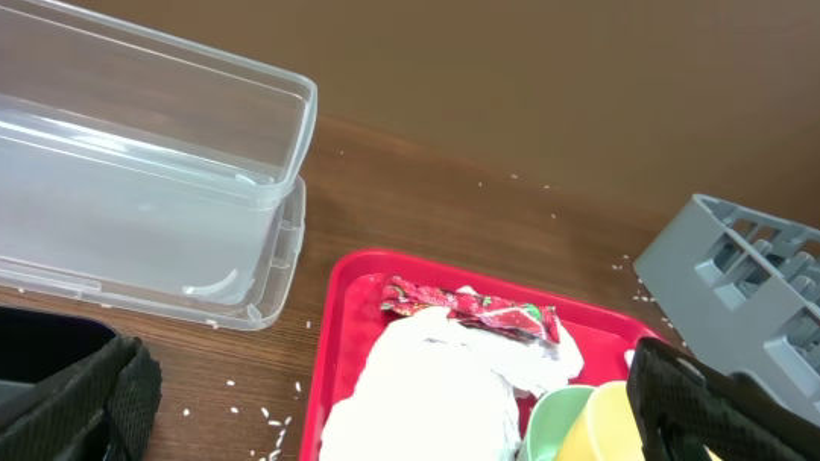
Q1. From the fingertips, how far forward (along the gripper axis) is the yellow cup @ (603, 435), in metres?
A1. 0.073 m

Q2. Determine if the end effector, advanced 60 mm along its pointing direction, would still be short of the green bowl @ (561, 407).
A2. Yes

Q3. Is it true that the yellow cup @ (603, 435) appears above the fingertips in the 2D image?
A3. No

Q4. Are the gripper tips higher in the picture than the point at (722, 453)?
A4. Yes

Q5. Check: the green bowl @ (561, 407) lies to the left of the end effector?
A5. No

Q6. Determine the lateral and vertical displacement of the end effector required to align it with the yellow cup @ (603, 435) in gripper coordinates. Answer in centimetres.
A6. 9.2 cm right; 11.8 cm down

